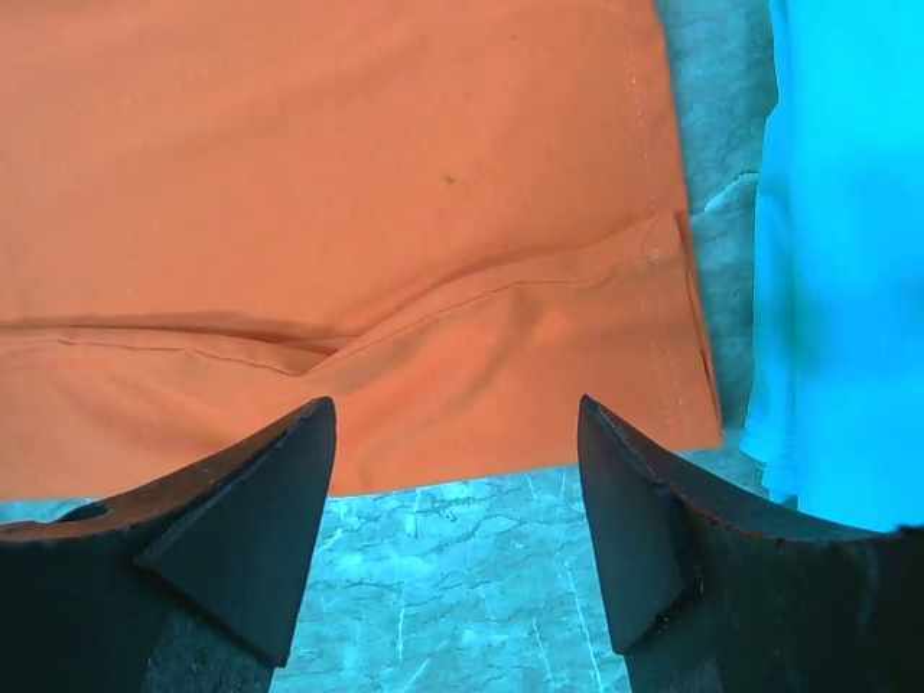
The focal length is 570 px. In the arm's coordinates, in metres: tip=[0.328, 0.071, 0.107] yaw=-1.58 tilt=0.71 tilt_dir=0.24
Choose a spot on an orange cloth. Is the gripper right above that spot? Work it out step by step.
Orange cloth: pixel (406, 210)
Where the gripper would land: (508, 345)
Offset right in the picture ≈ -0.045 m
Offset up in the picture ≈ 0.056 m
Picture right, in the arm's axes = (cos(yaw), sin(yaw)) = (cos(-1.58), sin(-1.58)) = (-0.009, -1.000)
Picture up, in the arm's axes = (-sin(yaw), cos(yaw)) = (1.000, -0.009)
Move = offset right · picture right + offset up · picture up = -0.045 · (-0.009, -1.000) + 0.056 · (1.000, -0.009) = (0.056, 0.044) m
Goal = tip + move = (0.328, 0.071) + (0.056, 0.044) = (0.384, 0.115) m
Length of the move = √(0.056² + 0.044²) = 0.071 m
Lined up (within 0.02 m)? 0.071 ≥ 0.02, so no
